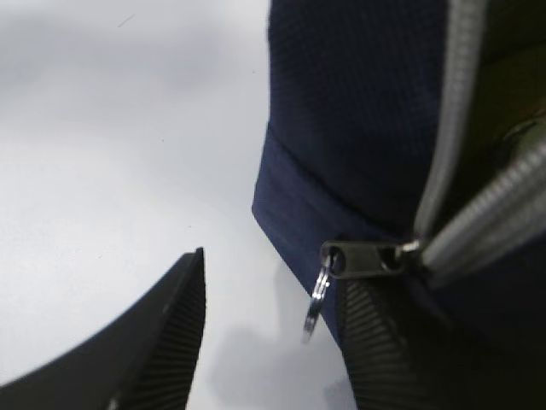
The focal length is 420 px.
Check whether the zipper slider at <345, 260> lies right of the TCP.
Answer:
yes
